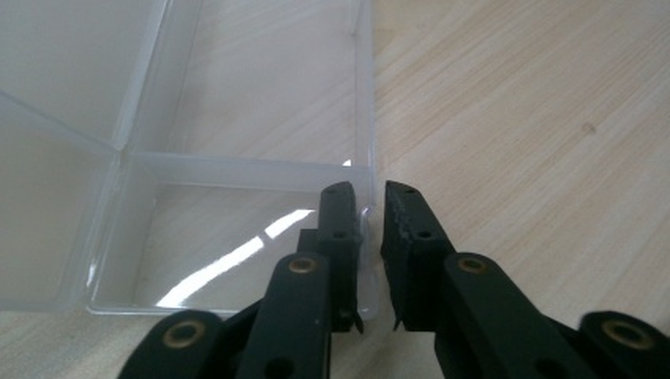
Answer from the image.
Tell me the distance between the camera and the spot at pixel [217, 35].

0.140 m

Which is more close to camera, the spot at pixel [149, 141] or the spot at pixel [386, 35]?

The spot at pixel [149, 141]

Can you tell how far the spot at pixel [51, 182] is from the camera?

0.110 m

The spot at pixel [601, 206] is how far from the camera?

0.132 m

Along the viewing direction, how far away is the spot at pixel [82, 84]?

0.124 m

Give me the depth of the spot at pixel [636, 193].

0.136 m

